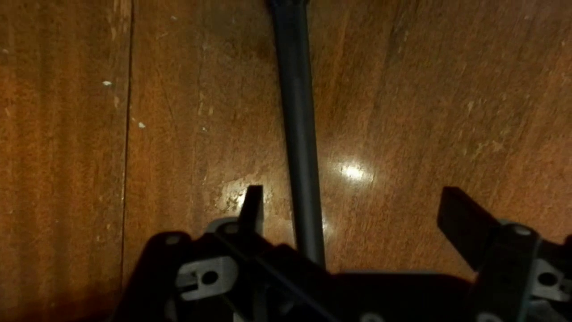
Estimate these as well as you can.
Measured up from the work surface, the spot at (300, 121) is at 27 mm.
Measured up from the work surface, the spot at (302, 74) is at 25 mm.
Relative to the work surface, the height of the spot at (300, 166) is 23 mm.
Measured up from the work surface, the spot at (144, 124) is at 0 mm.
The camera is 274 mm above the work surface.
